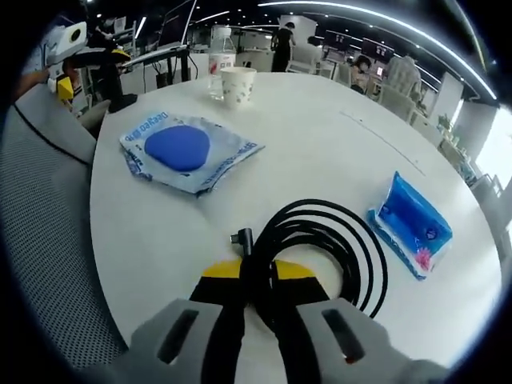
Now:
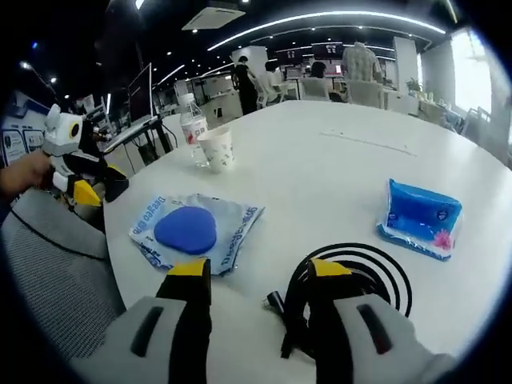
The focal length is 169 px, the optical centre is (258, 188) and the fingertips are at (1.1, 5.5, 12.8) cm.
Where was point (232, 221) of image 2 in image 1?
[228, 149]
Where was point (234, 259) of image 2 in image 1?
[216, 180]
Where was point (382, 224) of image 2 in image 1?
[374, 210]
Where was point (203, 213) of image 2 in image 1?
[201, 135]
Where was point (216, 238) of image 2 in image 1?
[205, 161]
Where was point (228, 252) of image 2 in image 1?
[213, 174]
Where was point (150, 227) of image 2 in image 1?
[143, 137]
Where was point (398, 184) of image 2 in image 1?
[401, 180]
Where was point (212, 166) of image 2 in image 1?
[225, 100]
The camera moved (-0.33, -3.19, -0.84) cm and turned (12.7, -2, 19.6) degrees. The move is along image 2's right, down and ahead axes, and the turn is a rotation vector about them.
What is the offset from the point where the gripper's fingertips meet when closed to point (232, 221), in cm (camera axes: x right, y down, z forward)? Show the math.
In image 1: (228, 149)
Lens distortion: small
With the camera's turn undone = (228, 149) rotated by (-12.7, 2, -19.6) degrees = (230, 197)
Shift in y = 197 - 221 = -24 px
Pixels from centre = 197 - 188 = 9 px
Depth = (focal length * move down - pixels from centre * move ahead) / shift = (169 * (-3.19) - 9 * (-0.84)) / (-24) = (-539.11 - (-7.56)) / (-24) = -531.55 / (-24) = 22.1 cm
Right of the camera = (x - centre x) * depth / focal length = (232 - 258) * 22.1 / 169 = -3.4 cm
Down from the camera = (y - centre y) * depth / focal length = (221 - 188) * 22.1 / 169 = 4.3 cm
Offset = (right, down, depth) - fingertips = (-3.4, 4.3, 22.1) - (1.1, 5.5, 12.8) = (-4.5, -1.2, 9.3) cm
If I closed now, would that point be between the fingertips? no
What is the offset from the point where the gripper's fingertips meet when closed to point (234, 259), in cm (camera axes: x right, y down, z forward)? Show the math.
In image 1: (216, 180)
Lens distortion: too large to triangulate
Depth ~ 15.4 cm
Right of the camera ~ -2.4 cm
Down from the camera ~ 6.9 cm
Offset = (right, down, depth) - fingertips = (-2.4, 6.9, 15.4) - (1.1, 5.5, 12.8) = (-3.5, 1.4, 2.6) cm
If I closed now, would that point be between the fingertips? no
